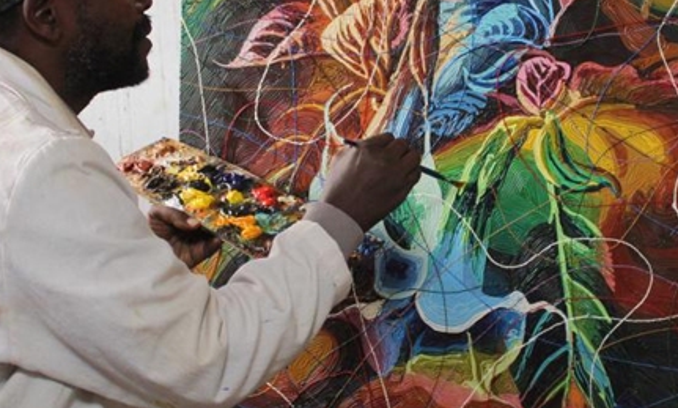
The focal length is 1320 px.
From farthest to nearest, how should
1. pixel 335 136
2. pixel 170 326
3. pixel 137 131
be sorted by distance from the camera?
pixel 137 131 > pixel 335 136 > pixel 170 326

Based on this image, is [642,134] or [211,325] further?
[642,134]

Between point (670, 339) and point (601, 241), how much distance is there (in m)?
0.18

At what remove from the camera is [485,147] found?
2054 millimetres

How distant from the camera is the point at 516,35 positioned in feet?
6.61

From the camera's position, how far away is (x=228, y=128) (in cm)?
223

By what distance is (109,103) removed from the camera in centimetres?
275

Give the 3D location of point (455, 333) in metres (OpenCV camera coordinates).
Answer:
(0.19, 0.21, 2.10)

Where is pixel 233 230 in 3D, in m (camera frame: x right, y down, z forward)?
(-0.16, 0.04, 2.03)

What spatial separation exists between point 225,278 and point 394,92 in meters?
0.44

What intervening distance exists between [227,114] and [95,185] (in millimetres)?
739

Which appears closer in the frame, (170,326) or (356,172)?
(170,326)

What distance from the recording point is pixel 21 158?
1483mm

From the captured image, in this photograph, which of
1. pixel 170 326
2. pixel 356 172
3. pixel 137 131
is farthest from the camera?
pixel 137 131

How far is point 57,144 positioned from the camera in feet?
4.91

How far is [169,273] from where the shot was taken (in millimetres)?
1535

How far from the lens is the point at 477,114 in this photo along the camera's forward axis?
2.05 meters

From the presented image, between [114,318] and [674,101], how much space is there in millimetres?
921

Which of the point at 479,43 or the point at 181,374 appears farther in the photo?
the point at 479,43

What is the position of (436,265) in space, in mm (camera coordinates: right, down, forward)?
(155, 98, 2100)

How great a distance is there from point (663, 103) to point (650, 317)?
1.06 feet

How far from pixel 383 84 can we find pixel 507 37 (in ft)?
0.72

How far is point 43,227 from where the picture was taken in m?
1.46
